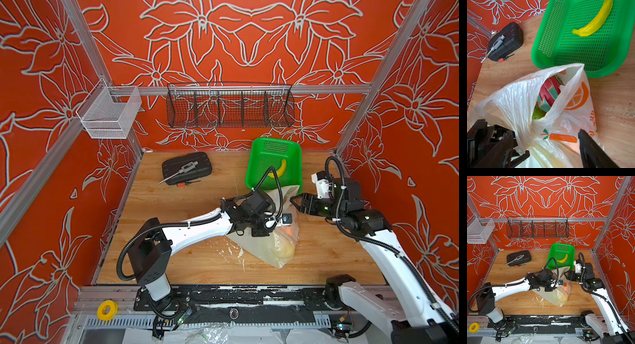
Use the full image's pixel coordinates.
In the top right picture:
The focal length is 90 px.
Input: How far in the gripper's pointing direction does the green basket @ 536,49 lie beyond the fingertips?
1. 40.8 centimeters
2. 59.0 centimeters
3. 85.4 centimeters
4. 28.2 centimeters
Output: 4
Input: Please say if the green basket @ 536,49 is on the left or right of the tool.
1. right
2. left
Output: 2
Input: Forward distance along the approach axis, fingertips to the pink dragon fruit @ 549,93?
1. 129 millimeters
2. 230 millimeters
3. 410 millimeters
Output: 1
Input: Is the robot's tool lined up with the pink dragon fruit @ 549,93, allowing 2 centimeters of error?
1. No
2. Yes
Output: 1
